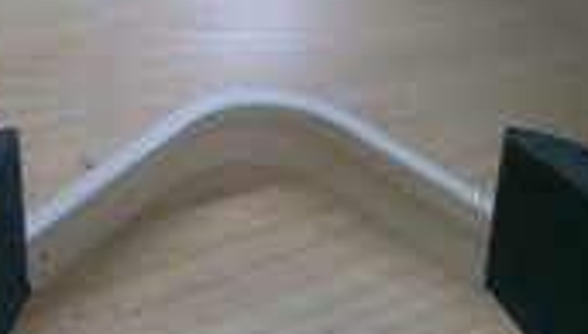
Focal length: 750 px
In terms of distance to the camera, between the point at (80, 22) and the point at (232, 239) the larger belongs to the point at (80, 22).
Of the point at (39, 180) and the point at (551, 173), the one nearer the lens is the point at (551, 173).
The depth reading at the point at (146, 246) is 22.0 cm.
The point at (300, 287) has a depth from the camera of 22.2 cm.
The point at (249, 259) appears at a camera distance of 22.5 cm.
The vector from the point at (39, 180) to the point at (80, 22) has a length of 8.5 cm.
